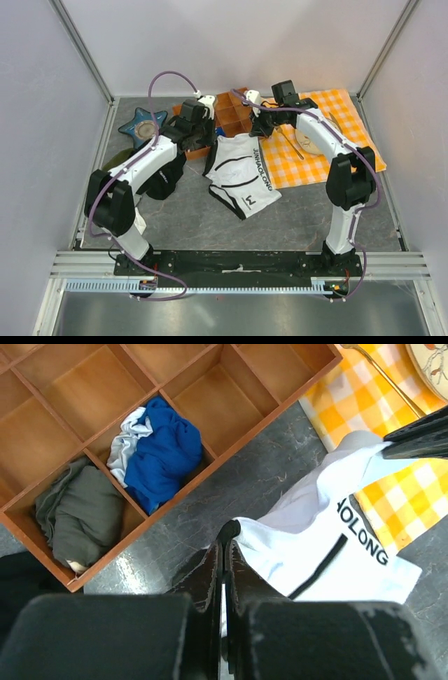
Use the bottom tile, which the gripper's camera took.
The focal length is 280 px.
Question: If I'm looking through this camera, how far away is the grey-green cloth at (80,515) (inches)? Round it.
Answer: approximately 9 in

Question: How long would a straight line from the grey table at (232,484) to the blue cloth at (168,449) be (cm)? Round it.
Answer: approximately 9 cm

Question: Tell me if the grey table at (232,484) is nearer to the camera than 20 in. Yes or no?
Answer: yes

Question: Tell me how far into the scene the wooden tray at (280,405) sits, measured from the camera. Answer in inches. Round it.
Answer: approximately 11 in

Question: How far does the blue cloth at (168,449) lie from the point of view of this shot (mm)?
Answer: approximately 243 mm

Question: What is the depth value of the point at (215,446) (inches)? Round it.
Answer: approximately 12 in

